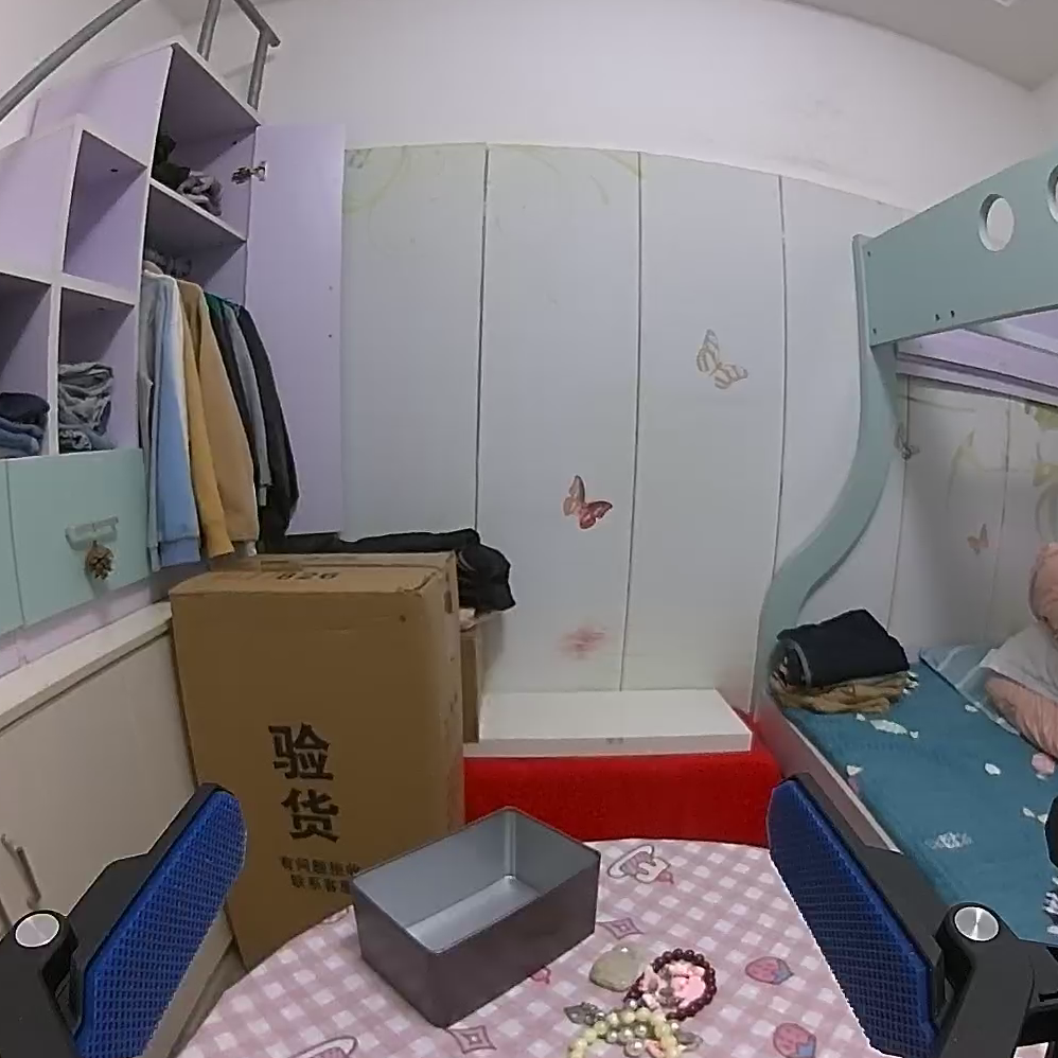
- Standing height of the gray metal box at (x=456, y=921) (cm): 7
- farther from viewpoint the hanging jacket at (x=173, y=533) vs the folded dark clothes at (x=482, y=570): folded dark clothes
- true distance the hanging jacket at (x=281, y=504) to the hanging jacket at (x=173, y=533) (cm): 42
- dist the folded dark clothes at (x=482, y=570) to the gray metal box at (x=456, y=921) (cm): 106
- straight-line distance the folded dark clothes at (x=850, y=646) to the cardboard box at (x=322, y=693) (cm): 124
